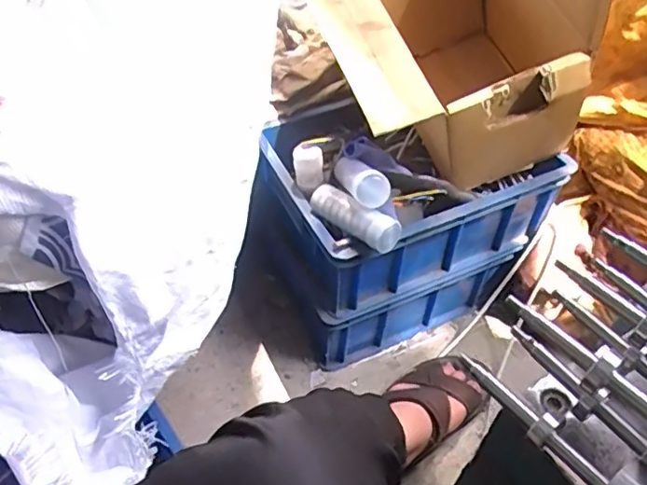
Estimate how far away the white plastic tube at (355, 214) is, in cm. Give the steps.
Endpoints: (311, 195), (397, 241)
Actual size ≈ 12.4 cm
Size in pixels = √((397 - 311)² + (241 - 195)²) = 98 px
Focal length ≈ 590 px
Distance = focal length · actual size / size in pixels = 590 · 12.4 / 98 = 74.7 cm
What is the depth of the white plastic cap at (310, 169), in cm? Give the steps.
Endpoints: (308, 146), (309, 194)
Actual size ≈ 6.5 cm
Size in pixels = √((309 - 308)² + (194 - 146)²) = 48 px
Distance = focal length · actual size / size in pixels = 590 · 6.5 / 48 = 79.9 cm
